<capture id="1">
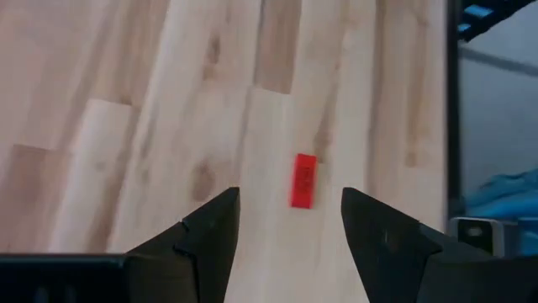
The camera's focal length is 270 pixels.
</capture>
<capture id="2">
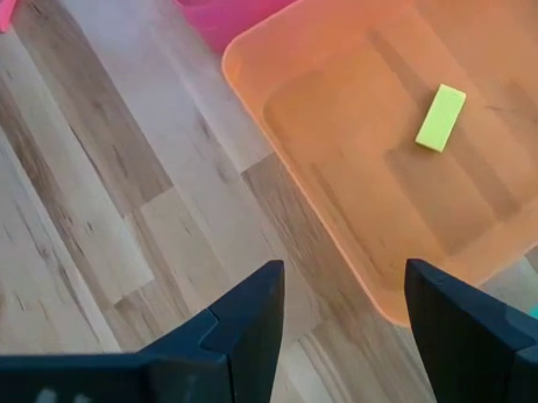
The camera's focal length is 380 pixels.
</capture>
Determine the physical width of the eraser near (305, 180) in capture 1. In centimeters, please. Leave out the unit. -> 2.2
